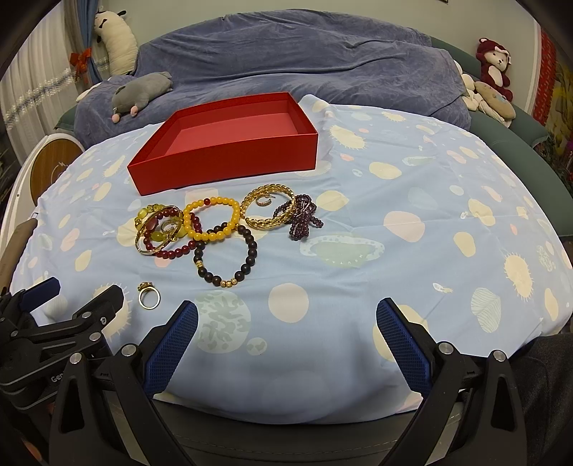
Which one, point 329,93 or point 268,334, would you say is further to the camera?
point 329,93

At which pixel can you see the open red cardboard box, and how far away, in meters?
[229, 143], 0.225 meters

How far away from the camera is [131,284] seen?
17.0 centimetres

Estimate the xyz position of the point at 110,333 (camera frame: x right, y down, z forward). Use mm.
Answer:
(-156, 82, 137)

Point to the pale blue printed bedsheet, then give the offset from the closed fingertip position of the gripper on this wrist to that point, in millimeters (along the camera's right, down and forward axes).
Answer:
(412, 251), offset (116, -27, 56)

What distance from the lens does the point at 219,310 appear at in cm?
15.7

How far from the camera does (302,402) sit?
115mm

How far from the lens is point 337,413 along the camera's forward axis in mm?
109

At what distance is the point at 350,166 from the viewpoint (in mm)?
271

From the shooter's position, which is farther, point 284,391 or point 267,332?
point 267,332

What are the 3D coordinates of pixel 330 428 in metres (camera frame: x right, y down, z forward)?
(0.028, 0.123, 0.105)

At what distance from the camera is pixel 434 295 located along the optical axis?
155 millimetres

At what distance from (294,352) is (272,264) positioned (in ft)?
0.25

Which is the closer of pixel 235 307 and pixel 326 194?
pixel 235 307

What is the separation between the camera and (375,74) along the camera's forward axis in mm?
919

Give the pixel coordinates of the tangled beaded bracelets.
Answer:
(222, 229)

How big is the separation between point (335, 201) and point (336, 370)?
165mm

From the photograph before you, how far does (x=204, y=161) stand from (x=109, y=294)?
0.18 meters

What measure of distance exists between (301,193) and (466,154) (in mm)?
401

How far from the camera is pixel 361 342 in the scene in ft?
0.46
